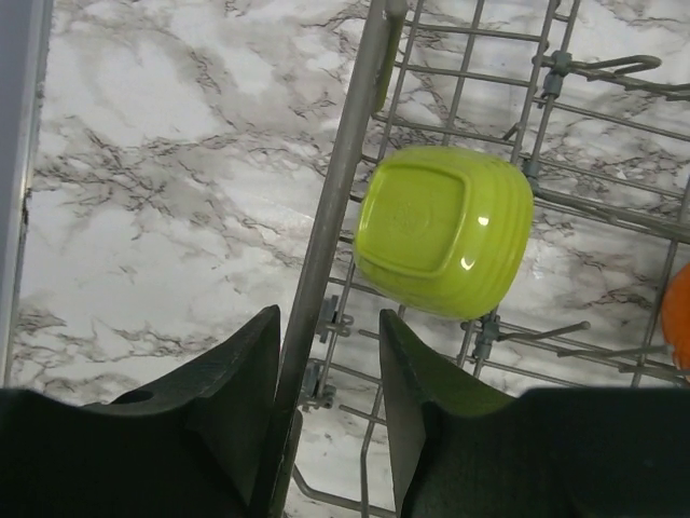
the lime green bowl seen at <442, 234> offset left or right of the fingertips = right 5.5 centimeters
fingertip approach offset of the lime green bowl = 6.9 centimeters
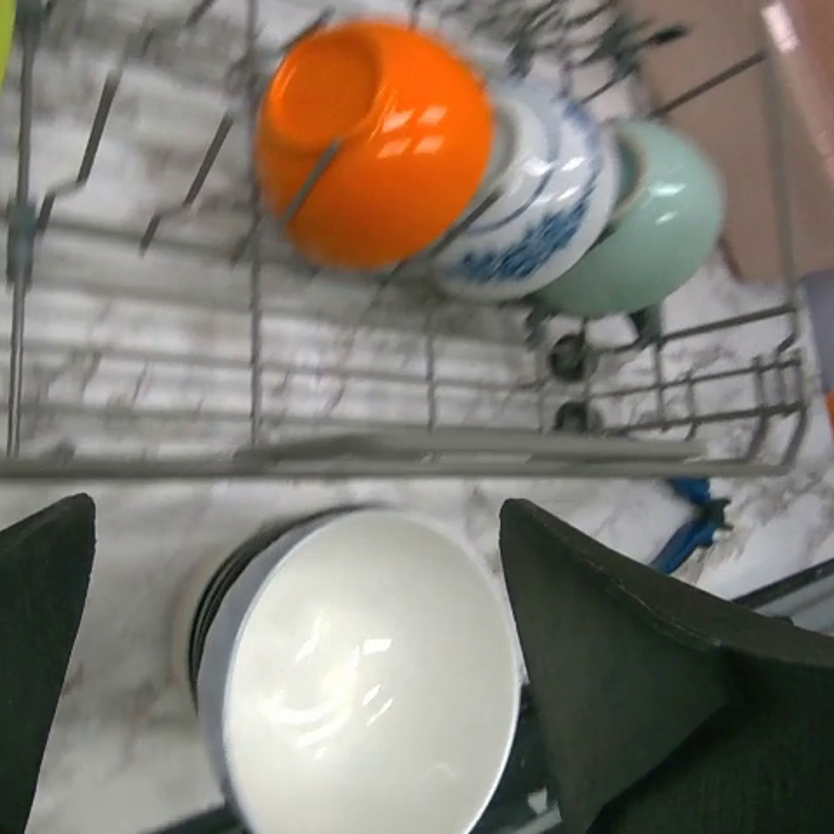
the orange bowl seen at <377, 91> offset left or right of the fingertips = right 2.8 centimeters
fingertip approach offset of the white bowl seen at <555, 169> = 21.9 centimeters
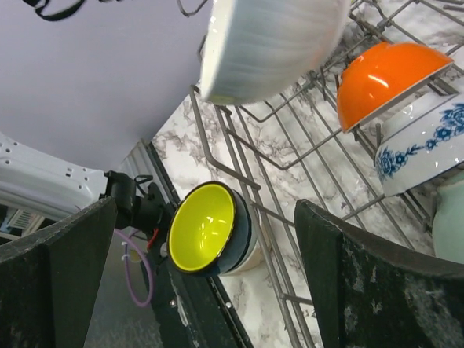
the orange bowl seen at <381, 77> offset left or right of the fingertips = right 16.1 centimeters
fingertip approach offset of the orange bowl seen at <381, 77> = 16.3 centimeters
